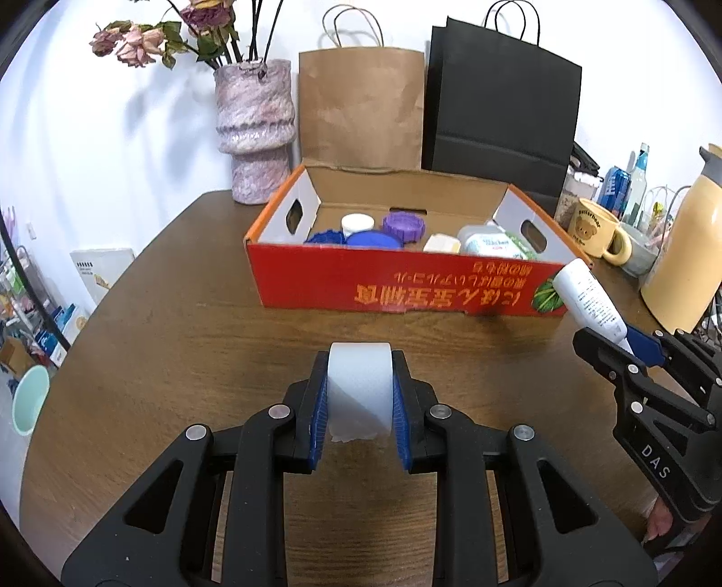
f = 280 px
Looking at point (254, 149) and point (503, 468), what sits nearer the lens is point (503, 468).
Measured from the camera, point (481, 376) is 19.5 centimetres away.
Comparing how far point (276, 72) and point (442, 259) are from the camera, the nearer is point (442, 259).
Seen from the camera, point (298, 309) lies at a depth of 24.5 centimetres.
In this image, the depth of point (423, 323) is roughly 23.9 centimetres.
